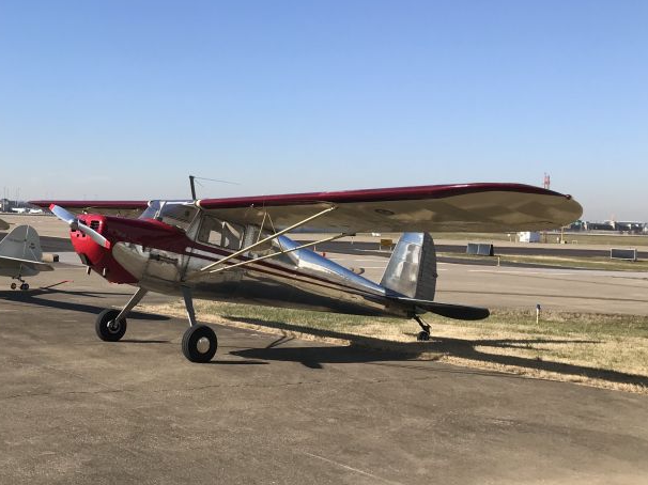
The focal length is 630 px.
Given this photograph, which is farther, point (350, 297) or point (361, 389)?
point (350, 297)

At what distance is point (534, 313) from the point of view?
1804 centimetres

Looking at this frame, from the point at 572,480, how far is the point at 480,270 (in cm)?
3119

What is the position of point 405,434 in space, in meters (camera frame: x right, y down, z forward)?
(0.82, 1.92, 6.31)

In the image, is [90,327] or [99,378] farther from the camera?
[90,327]

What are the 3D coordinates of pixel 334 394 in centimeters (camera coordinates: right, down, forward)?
(13, 191, 792)

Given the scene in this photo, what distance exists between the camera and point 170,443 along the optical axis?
5661 mm

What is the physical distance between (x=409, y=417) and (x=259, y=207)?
462cm

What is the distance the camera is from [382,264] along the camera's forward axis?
38.6 metres

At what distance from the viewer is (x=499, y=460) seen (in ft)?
18.3

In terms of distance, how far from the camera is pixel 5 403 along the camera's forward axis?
6.75 metres

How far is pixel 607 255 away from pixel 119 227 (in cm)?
5957

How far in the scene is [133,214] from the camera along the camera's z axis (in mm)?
14079

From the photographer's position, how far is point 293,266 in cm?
1148

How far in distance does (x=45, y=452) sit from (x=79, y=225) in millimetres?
4827

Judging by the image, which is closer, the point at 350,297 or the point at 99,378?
the point at 99,378

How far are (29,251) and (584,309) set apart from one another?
56.9ft

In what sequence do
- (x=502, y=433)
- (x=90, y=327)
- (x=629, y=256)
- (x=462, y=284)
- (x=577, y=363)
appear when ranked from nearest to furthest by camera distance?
1. (x=502, y=433)
2. (x=577, y=363)
3. (x=90, y=327)
4. (x=462, y=284)
5. (x=629, y=256)

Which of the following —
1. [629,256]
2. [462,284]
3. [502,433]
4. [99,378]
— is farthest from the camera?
[629,256]

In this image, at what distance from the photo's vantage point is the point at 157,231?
10.1 metres

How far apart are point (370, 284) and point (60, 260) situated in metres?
26.8

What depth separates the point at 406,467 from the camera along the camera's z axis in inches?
209

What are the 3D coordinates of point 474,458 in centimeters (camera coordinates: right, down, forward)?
(134, 193, 562)
